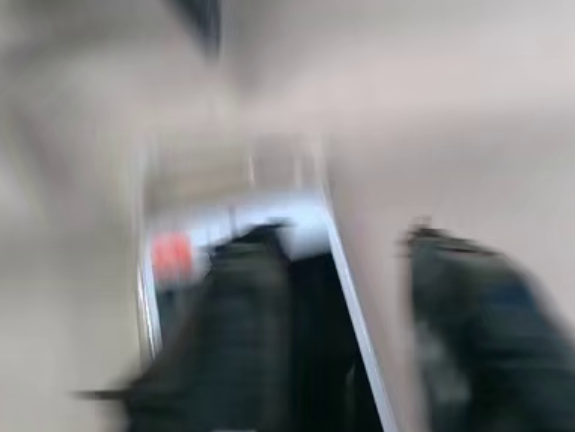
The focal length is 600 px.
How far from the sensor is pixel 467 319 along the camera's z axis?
0.233 ft

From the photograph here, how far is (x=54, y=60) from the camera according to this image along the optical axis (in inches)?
7.37

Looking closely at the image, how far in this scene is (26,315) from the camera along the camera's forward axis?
6.54 inches

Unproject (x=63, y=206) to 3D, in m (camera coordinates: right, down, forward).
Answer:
(-0.067, -0.003, 0.177)

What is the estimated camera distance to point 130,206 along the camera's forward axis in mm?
178

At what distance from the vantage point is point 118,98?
0.19 meters

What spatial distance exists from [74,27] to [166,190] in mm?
63

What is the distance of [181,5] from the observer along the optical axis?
171 mm

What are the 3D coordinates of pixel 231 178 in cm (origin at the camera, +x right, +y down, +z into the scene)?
(-1.8, -1.2, 18.5)

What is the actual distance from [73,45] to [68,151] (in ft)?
0.12

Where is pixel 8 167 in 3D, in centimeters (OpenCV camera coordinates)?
(-8.5, -1.5, 17.8)

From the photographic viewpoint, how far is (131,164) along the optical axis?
18.3 centimetres

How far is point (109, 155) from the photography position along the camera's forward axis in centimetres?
18.3

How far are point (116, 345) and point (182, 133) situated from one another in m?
0.07

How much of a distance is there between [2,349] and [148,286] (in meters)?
0.04

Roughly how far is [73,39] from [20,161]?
44 millimetres

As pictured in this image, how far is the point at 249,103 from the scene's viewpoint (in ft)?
0.64

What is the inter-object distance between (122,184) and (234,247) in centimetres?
10.3
